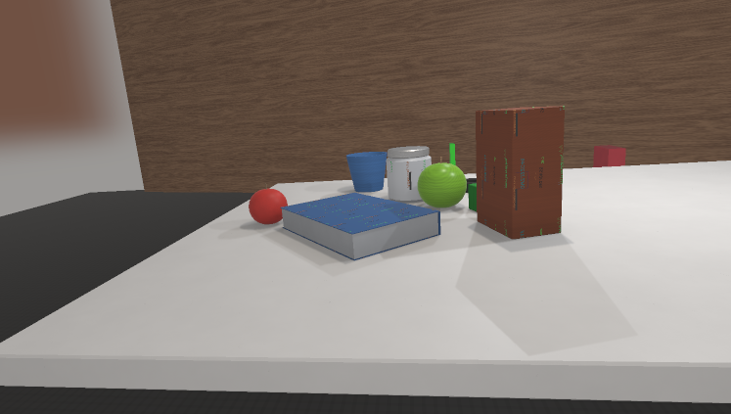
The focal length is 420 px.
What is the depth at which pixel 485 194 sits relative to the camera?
0.603m

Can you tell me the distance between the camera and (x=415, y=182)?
77.9 centimetres

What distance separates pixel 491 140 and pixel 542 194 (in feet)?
0.314

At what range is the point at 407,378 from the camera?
1.010ft

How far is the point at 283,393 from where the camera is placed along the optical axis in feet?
4.359

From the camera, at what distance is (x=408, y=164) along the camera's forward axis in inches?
30.38

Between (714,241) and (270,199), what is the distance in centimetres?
58.8

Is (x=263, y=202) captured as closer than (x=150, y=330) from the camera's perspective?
No

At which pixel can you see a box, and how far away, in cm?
(520, 169), 53.0 cm

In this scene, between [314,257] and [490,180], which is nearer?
[314,257]

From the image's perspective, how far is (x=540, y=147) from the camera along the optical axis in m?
0.529

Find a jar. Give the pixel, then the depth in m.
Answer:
(406, 172), 0.776 m

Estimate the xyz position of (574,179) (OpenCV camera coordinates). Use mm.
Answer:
(442, -58, 902)

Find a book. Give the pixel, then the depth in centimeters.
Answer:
(360, 223), 54.5 centimeters

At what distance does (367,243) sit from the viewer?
52.0 centimetres

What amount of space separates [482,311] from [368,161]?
0.567m

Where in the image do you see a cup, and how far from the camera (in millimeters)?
(367, 170), 903 millimeters

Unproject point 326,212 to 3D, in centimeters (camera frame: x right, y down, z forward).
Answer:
(-5.7, 0.8, 61.5)

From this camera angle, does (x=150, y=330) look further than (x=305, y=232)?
No

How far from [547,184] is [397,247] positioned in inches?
8.12

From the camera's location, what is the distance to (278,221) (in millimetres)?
706
